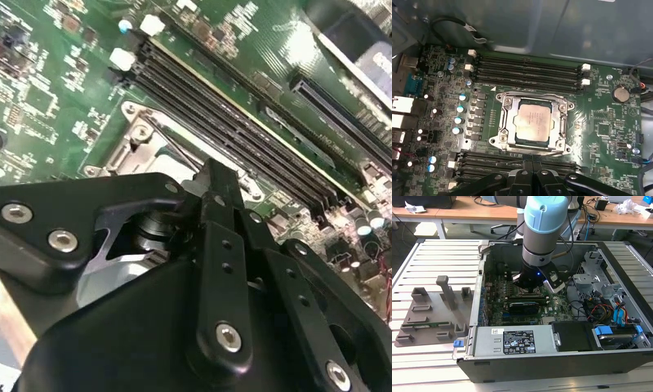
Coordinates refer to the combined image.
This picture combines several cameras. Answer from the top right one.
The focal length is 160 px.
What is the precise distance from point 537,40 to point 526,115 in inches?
3.63

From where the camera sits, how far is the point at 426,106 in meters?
0.205

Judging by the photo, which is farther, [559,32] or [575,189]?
[559,32]

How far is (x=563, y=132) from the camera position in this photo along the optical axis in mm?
202

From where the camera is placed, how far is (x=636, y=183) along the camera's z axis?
0.199m

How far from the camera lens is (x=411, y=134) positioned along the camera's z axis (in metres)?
0.194

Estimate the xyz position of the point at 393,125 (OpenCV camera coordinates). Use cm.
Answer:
(-13.9, 2.7, 17.3)

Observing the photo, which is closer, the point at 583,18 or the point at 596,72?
the point at 583,18

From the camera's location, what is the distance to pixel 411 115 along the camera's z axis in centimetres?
18.7

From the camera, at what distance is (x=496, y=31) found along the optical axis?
18.7cm

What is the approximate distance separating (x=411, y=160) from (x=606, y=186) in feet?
0.656

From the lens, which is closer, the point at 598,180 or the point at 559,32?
the point at 559,32

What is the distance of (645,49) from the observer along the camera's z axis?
0.602 ft

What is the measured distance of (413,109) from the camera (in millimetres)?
181

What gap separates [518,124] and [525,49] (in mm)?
101

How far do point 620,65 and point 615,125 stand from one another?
0.277ft

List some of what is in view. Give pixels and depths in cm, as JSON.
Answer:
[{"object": "chip", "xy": [532, 125], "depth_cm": 20.0}, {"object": "round silver battery", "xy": [620, 94], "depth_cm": 21.4}]

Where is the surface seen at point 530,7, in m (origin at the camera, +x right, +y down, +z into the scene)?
(0.007, -0.084, 0.145)
